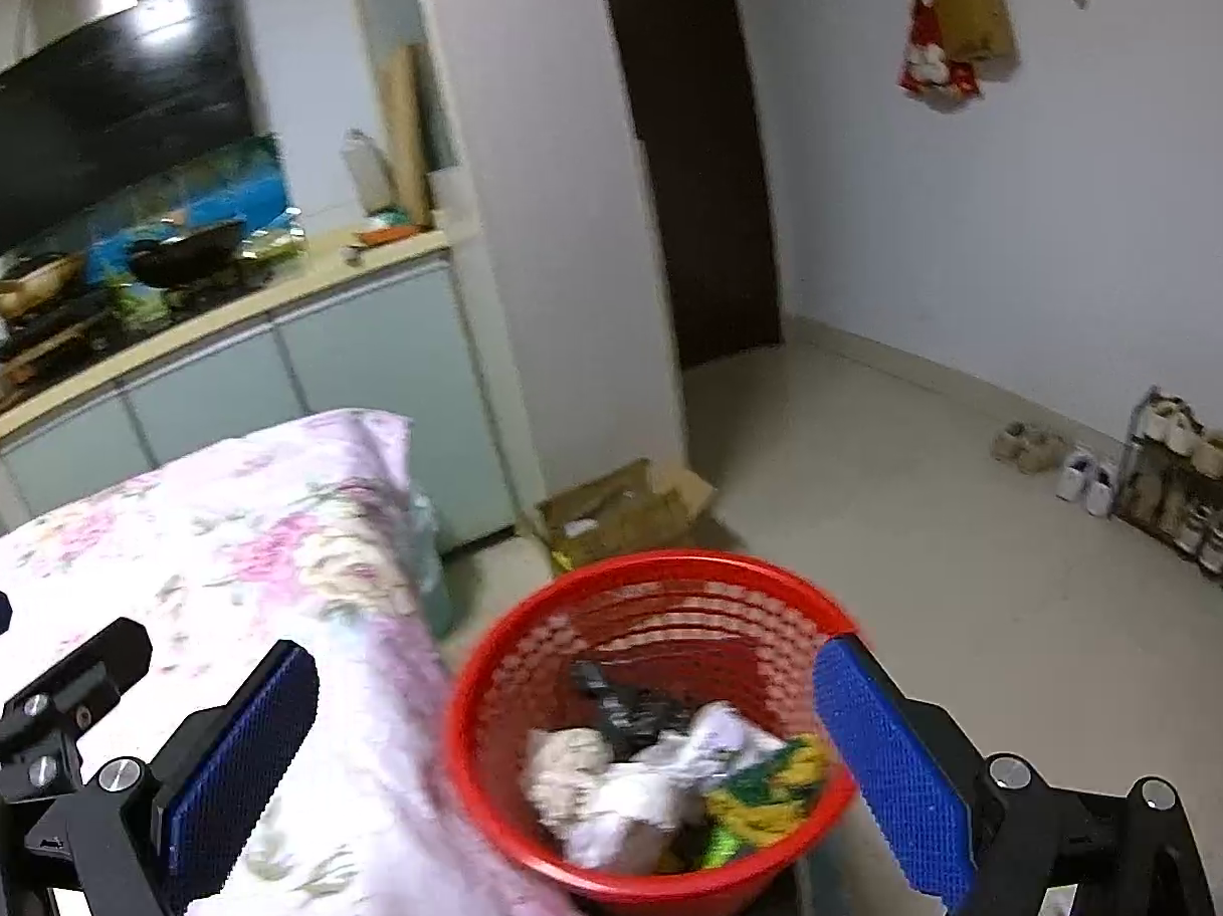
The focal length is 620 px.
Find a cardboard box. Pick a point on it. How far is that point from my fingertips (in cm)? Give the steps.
Where the fingertips would meet: at (570, 645), depth ≈ 12.9 cm
Cardboard box: at (646, 506), depth ≈ 114.5 cm
Forward = object depth − fingertip depth = 114.5 − 12.9 = 101.6 cm
Right of the fingertips ≈ 15.0 cm
Down from the fingertips ≈ 2.2 cm
Total distance = √(forward² + right² + down²) = √(101.6² + 15.0² + 2.2²) = 102.7 cm
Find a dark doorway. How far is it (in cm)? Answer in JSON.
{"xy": [673, 7], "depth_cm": 168.3}
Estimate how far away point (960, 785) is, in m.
0.060
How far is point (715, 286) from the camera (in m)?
2.218
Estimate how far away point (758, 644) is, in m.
0.347
